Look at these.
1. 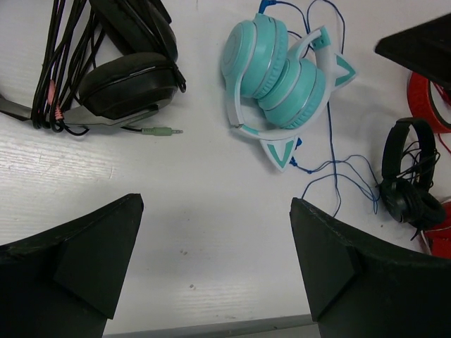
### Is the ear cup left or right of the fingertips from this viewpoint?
Left.

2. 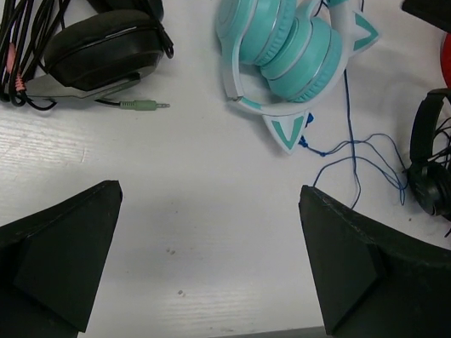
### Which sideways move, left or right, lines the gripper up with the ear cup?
Left.

